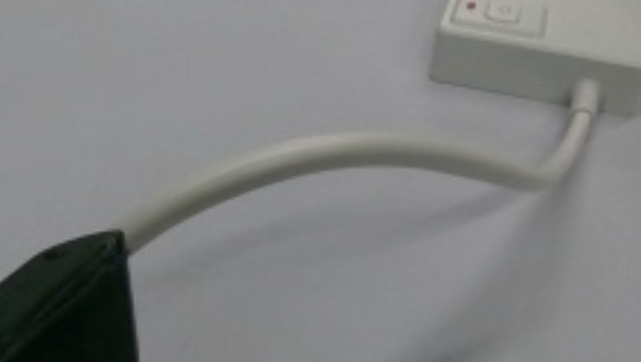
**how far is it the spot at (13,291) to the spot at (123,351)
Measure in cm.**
About 1.8 cm.

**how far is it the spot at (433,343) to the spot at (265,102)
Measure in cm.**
About 12.9 cm.

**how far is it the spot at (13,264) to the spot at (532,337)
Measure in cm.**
About 16.2 cm.

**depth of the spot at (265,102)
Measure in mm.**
About 264 mm.

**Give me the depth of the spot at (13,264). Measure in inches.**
About 7.9 in.

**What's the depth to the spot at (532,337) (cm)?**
About 17.9 cm.

